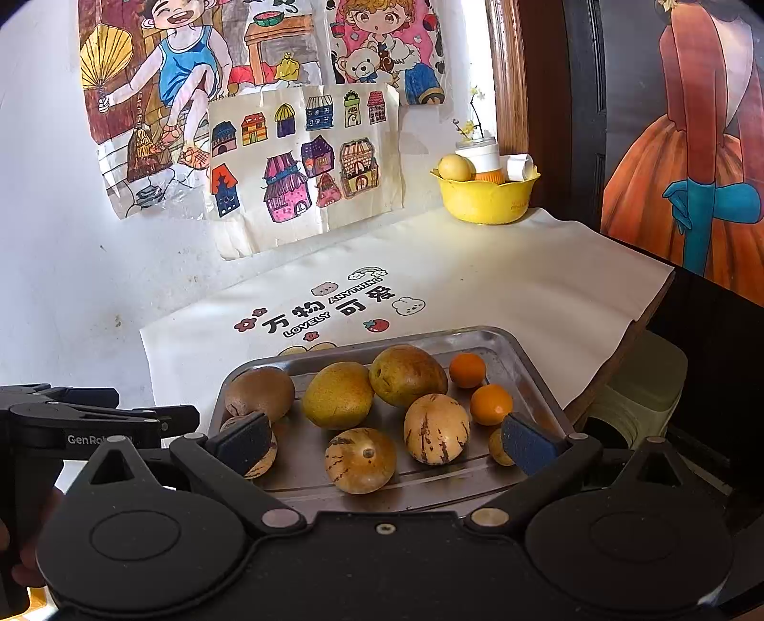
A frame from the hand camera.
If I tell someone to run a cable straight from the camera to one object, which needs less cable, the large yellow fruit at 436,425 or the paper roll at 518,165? the large yellow fruit
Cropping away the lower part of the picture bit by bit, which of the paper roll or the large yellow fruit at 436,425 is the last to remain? the paper roll
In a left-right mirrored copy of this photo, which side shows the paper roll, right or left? left
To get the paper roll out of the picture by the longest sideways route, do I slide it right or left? left
